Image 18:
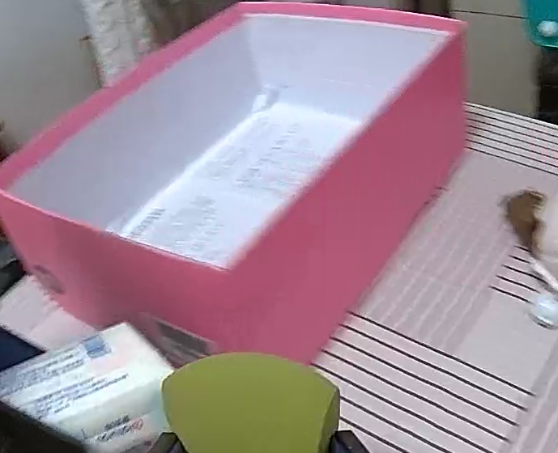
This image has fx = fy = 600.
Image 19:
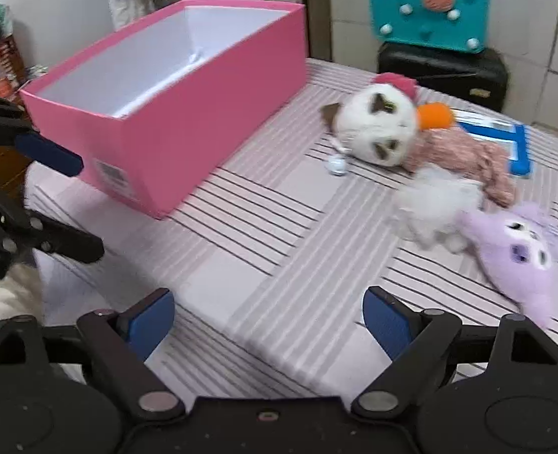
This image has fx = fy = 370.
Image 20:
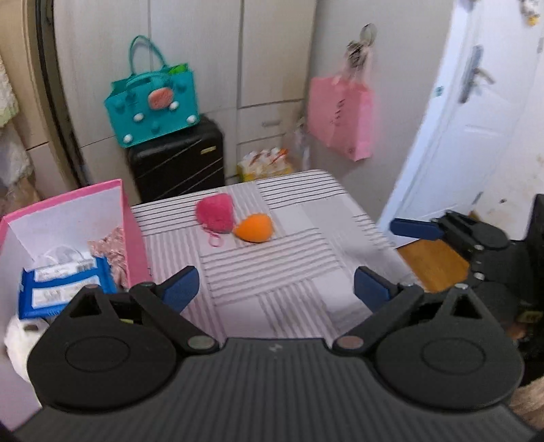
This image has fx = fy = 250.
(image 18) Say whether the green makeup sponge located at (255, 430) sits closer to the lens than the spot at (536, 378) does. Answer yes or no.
Yes
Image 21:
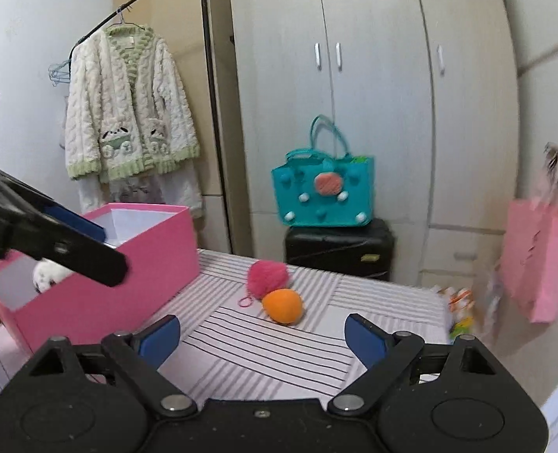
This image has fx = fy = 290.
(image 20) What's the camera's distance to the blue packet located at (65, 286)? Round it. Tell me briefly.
The camera is 0.20 metres from the blue packet located at (65, 286).
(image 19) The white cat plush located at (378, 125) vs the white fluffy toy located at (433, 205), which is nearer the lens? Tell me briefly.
The white fluffy toy is closer to the camera.
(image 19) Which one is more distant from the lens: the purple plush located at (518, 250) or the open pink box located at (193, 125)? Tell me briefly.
The more distant is the open pink box.
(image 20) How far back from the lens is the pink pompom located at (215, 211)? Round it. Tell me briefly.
I'd estimate 0.36 metres.
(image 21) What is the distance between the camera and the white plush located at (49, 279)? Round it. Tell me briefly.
0.32 metres, roughly.
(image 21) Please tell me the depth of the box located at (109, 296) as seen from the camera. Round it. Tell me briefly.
Depth: 0.28 metres.
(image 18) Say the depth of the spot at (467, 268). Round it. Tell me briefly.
The depth is 0.38 metres.
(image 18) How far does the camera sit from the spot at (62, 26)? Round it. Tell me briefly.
Its depth is about 1.57 metres.
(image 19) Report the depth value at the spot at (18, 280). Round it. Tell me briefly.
Approximately 0.66 metres.
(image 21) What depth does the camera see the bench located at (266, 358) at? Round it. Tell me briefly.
Approximately 0.28 metres.
